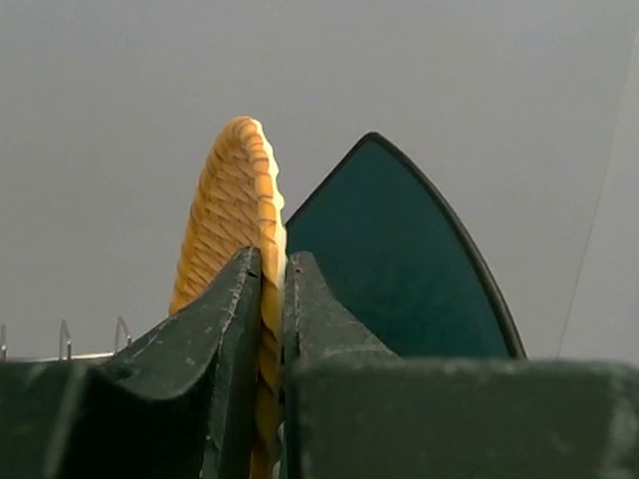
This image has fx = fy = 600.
Compute the depth of pixel (249,375) in camera coordinates. Roughly is fine. Tell me briefly. -> I'd estimate 11cm.
Compute the depth of pixel (118,202) in camera coordinates. Roughly is fine. Tell me briefly. -> I'd estimate 40cm.
Compute the depth of pixel (189,112) in camera coordinates. Roughly is fine. Tell me briefly. -> I'd estimate 40cm.
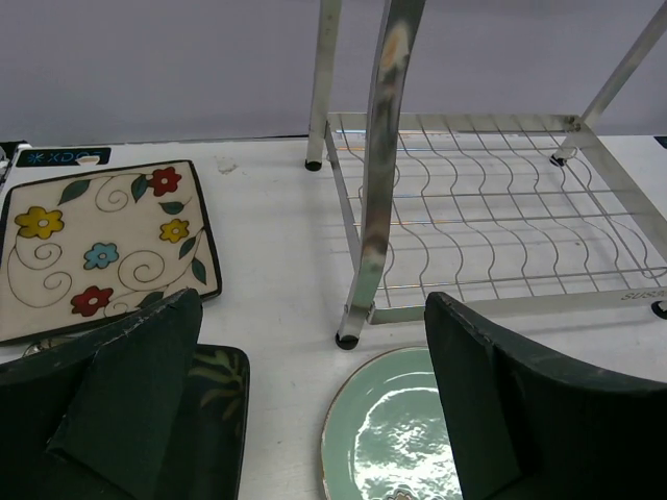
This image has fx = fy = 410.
Compute the depth of pixel (263,474) in camera coordinates. Roughly is fine. Tell me briefly. -> I'd estimate 34cm.
Compute the depth of pixel (635,116) in camera coordinates. Roughly is fine. Tell me briefly. -> I'd estimate 68cm.
Compute the depth of pixel (425,142) in camera coordinates. Roughly is fine. Tell me briefly. -> I'd estimate 62cm.
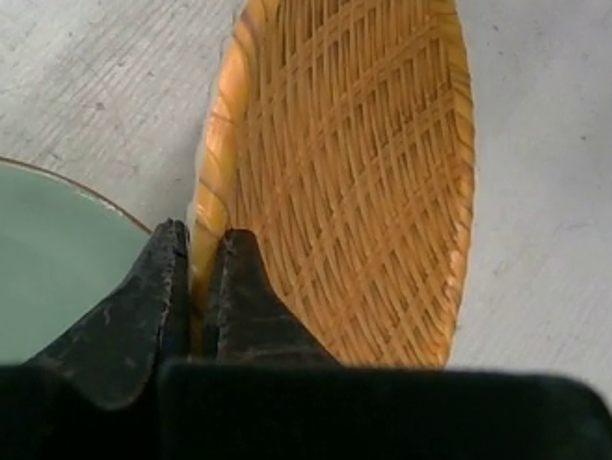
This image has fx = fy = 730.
Compute the depth of pixel (67,235) in camera coordinates. Roughly is fine. Tell me briefly. -> I'd estimate 23cm.
Compute the depth of pixel (88,108) in camera coordinates. Roughly is fine. Tell me briefly. -> I'd estimate 25cm.
Compute the depth of pixel (192,252) in camera coordinates. Roughly is fine. Tell me briefly. -> I'd estimate 13cm.
